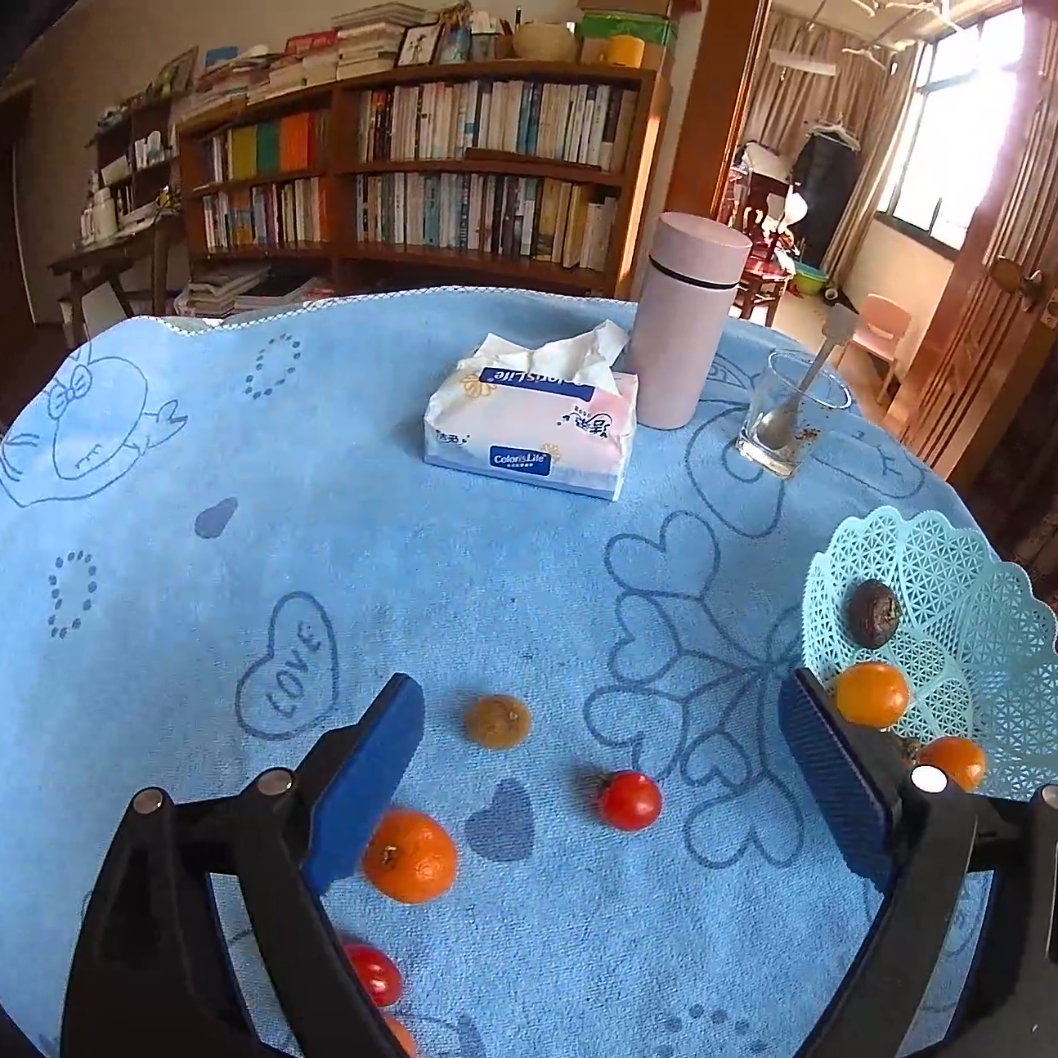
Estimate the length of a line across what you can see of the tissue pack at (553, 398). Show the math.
Real span ~ 12.5 cm
Endpoints: (445, 377), (637, 416)
Span in pixels = sqrt((637 - 445)**2 + (416 - 377)**2) = 196 px
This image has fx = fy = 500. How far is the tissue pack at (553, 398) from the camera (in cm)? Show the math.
Depth = focal length * real span / span in pixels = 500 * 12.5 / 196 = 31.9 cm
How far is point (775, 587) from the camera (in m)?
0.298
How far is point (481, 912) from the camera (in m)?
0.160
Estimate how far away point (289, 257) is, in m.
1.291
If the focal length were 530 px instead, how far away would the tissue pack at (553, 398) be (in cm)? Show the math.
Depth = focal length * real span / span in pixels = 530 * 12.5 / 196 = 33.8 cm
